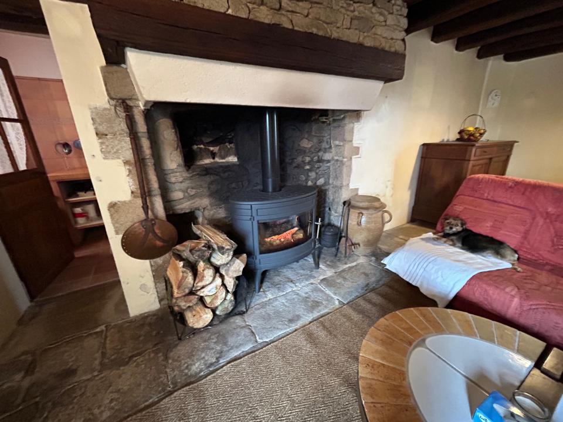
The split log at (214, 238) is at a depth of 150 centimetres.
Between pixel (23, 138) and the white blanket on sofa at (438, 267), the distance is 274 centimetres.
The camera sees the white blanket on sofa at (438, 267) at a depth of 149 centimetres.
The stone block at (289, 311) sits 159 centimetres from the camera.
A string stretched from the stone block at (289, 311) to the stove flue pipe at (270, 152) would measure 99 centimetres.
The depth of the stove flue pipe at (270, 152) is 173 centimetres.
